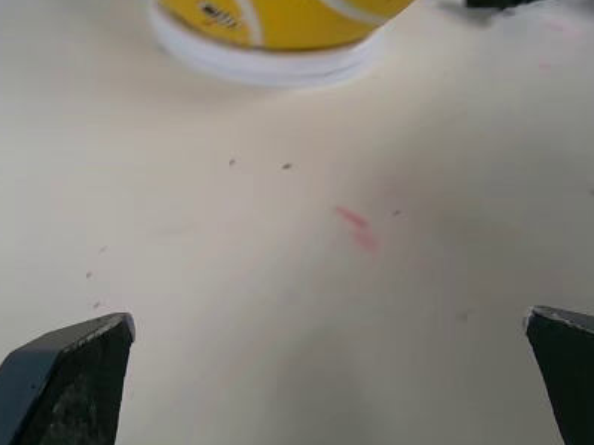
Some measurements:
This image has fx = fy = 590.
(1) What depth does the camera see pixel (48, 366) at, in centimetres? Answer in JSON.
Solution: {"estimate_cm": 6.9}
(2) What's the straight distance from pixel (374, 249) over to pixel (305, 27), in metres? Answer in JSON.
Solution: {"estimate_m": 0.098}
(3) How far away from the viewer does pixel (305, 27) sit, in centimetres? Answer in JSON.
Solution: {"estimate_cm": 23.5}
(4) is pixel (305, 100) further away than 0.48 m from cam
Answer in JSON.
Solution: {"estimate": false}
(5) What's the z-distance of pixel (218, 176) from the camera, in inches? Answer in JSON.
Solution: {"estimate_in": 7.9}
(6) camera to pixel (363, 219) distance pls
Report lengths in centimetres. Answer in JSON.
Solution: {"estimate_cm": 19.9}
